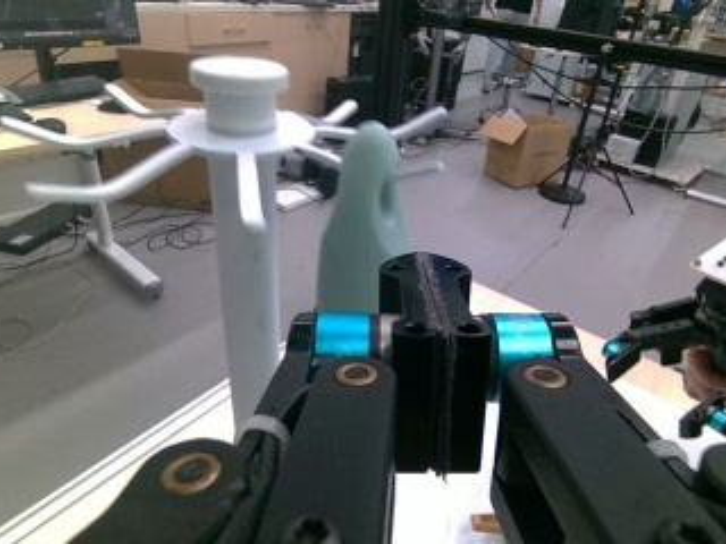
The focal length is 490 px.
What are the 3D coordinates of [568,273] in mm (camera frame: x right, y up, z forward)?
(921, -5, 2185)

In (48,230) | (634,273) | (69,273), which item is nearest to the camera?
(69,273)

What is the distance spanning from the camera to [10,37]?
142.6cm

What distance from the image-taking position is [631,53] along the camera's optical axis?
1.07 metres

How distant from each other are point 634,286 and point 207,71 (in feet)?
7.77

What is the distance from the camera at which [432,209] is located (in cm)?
264.8

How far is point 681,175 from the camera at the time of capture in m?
3.30

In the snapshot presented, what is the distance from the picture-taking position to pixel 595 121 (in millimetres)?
3389

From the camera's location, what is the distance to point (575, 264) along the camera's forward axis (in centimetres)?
227.1

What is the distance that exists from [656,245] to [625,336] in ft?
7.97

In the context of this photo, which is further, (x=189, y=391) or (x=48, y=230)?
(x=48, y=230)

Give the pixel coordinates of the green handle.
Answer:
(361, 227)

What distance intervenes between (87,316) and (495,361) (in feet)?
6.05

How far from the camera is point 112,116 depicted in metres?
1.48

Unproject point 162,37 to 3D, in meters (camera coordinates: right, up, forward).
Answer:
(-0.979, 1.147, 2.394)

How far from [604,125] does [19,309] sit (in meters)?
3.40

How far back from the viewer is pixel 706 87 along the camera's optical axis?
315.9 cm

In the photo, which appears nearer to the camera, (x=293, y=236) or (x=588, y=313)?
(x=588, y=313)
